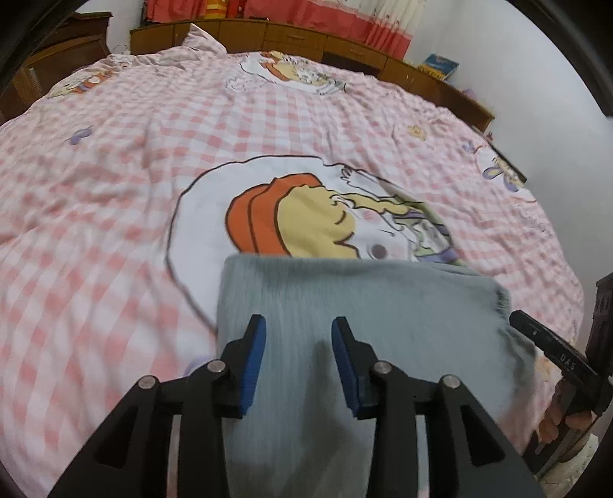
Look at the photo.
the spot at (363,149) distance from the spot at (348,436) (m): 0.343
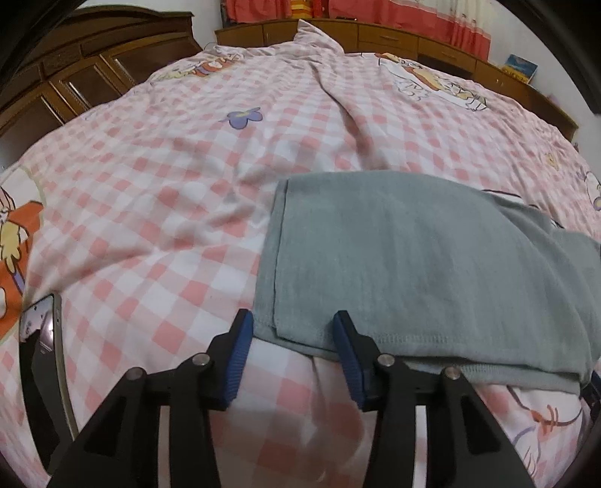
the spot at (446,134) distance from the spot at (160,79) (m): 0.583
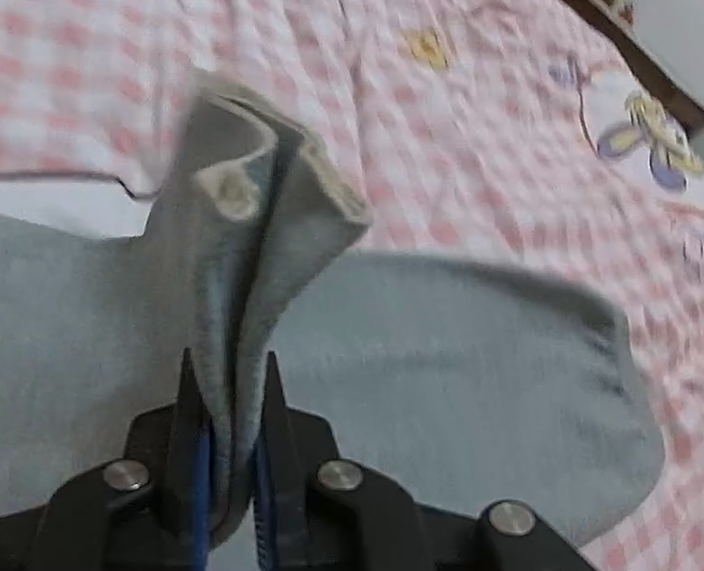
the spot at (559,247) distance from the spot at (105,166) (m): 0.338
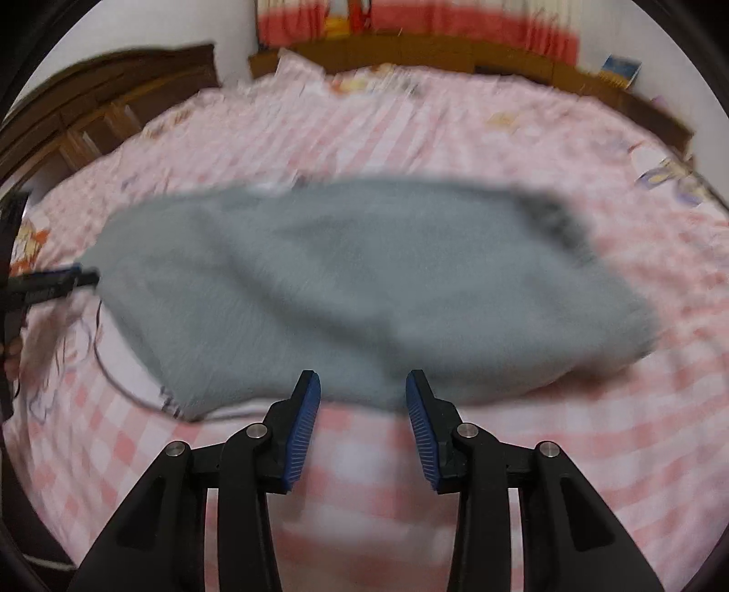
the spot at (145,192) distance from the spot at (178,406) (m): 0.402
